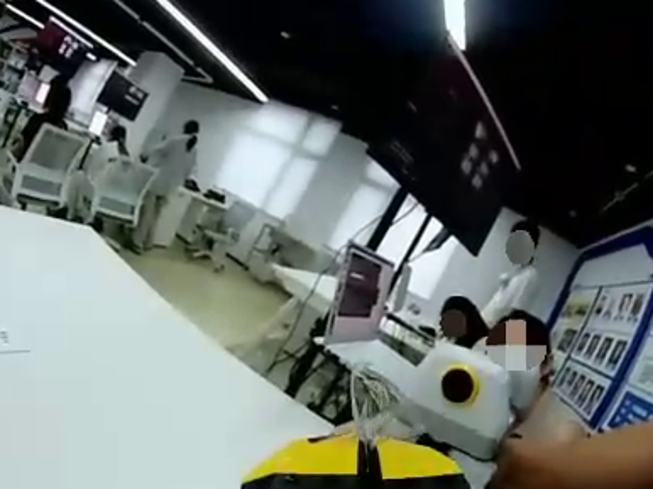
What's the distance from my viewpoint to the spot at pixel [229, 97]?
223.5 in

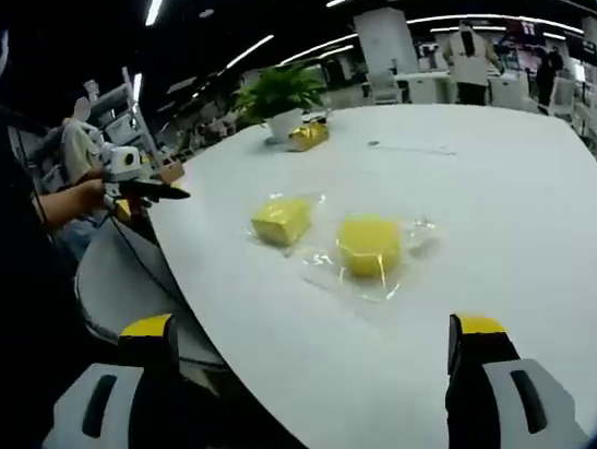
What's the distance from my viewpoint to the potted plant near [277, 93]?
30.9 in

